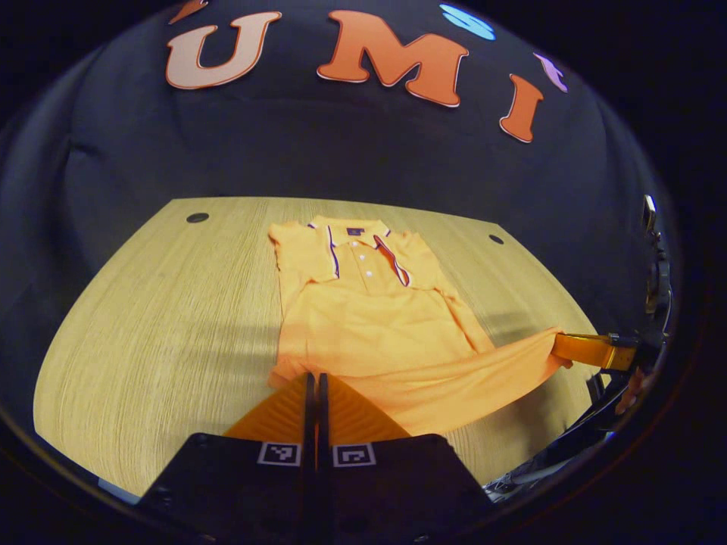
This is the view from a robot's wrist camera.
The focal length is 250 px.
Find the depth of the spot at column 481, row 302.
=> About 16 inches.
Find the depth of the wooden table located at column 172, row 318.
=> About 9 inches.
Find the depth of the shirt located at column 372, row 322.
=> About 12 inches.
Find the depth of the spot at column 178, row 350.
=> About 8 inches.
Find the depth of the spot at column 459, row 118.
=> About 19 inches.
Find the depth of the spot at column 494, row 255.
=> About 23 inches.
